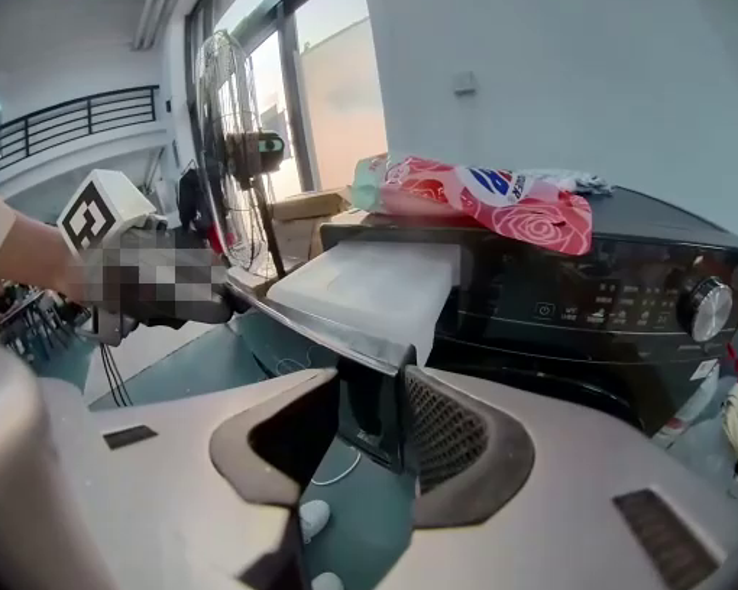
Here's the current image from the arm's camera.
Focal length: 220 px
Guess how far the surface at x=524, y=145 is from the lens. (in millimetres)

around 578 mm

Guess how far the surface at x=194, y=233 is from the lens. (in millimetres)

around 2220 mm

Guess how far the surface at x=510, y=149 is from the lens. (in millimetres)

around 615 mm

Guess how far the surface at x=349, y=78 is from the lens. (in millimetres)

around 1019 mm

Guess how far the surface at x=319, y=99 is from the lens. (in millimetres)

around 1212 mm

